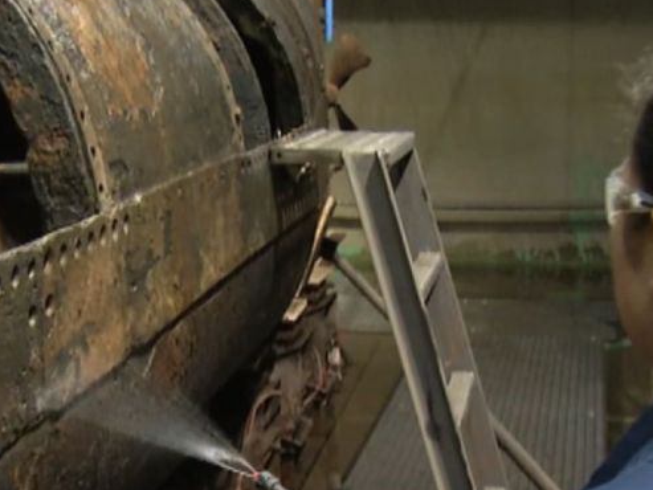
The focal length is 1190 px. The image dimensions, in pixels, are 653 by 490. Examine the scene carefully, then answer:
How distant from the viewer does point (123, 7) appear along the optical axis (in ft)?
7.51

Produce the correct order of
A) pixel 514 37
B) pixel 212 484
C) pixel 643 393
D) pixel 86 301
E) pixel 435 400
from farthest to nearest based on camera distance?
pixel 514 37 > pixel 643 393 > pixel 212 484 > pixel 435 400 > pixel 86 301

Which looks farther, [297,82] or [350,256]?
[350,256]

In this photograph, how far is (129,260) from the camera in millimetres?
1911

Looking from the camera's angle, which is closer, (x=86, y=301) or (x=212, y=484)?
(x=86, y=301)

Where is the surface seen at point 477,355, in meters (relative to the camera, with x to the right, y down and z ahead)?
(0.69, 0.51, 5.47)

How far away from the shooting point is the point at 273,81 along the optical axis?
11.6 feet

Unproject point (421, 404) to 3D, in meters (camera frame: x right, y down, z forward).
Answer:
(0.21, 0.36, 2.67)

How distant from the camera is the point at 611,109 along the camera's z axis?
275 inches

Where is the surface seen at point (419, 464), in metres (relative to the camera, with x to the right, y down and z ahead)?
(0.32, 0.77, 4.17)

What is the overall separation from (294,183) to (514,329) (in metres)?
3.13

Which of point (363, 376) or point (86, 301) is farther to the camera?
point (363, 376)

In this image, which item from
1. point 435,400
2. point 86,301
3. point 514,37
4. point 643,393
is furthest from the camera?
point 514,37

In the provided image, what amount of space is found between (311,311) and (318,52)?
874mm

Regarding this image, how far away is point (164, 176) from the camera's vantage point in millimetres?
2170

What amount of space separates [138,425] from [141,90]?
604 millimetres

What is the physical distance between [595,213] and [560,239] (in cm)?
25

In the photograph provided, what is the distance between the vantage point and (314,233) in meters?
3.72

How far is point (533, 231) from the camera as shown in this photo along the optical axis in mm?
7307

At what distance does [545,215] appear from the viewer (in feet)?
23.8

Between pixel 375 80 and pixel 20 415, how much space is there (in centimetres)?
594

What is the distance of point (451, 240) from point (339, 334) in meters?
1.52

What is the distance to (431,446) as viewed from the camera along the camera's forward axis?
105 inches
